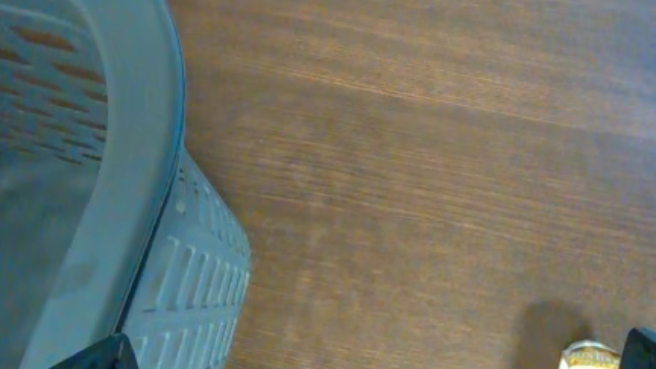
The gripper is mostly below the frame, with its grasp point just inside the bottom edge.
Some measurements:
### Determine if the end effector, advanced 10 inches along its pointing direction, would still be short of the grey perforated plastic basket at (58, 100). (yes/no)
No.

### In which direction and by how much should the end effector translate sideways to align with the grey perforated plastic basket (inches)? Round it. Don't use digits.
Seven inches to the left.

